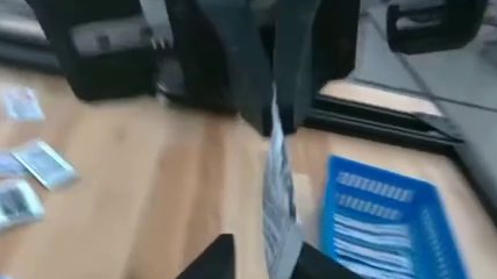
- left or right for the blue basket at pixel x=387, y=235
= right
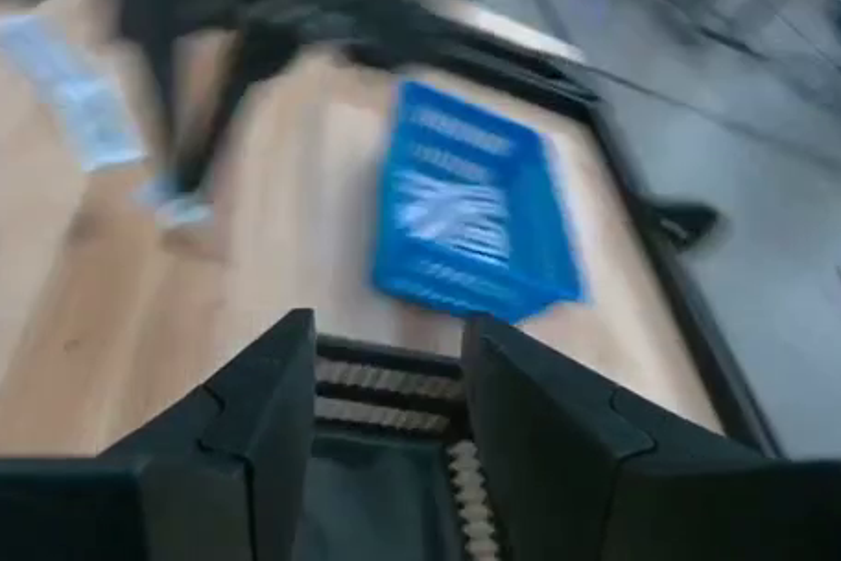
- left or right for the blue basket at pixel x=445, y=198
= right
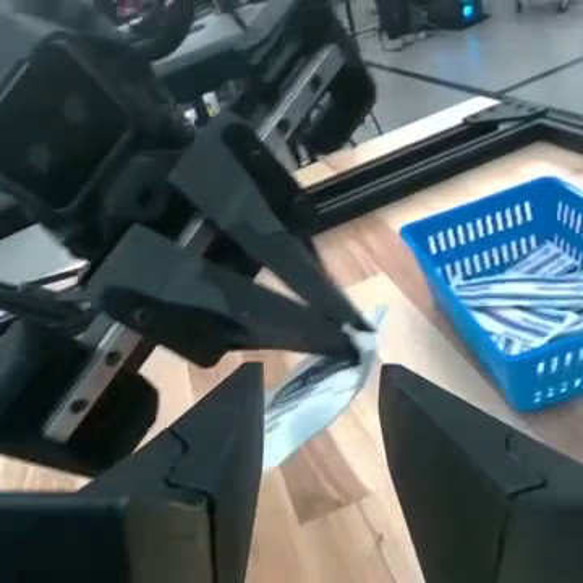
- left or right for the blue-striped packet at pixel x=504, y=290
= right
